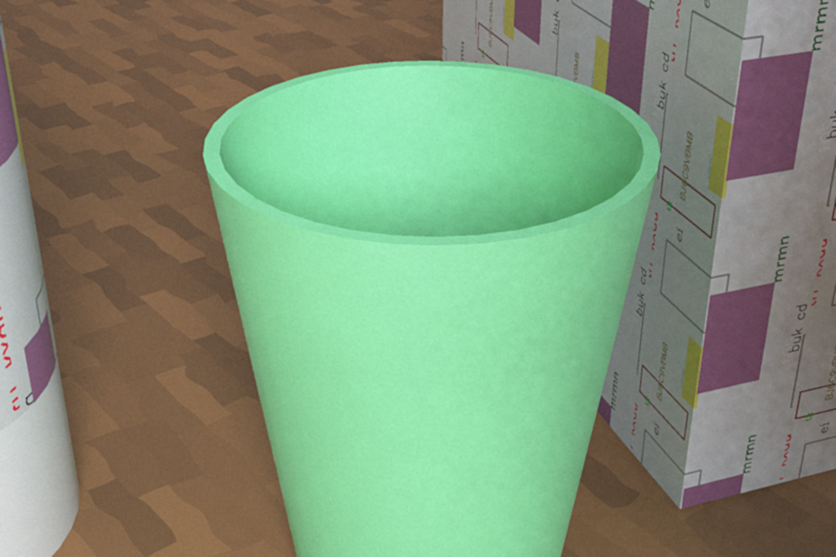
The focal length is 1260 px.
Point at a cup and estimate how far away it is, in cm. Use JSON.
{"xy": [430, 333], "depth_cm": 21.2}
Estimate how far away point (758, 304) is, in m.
0.28
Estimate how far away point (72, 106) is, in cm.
51.9
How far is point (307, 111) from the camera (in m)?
0.27
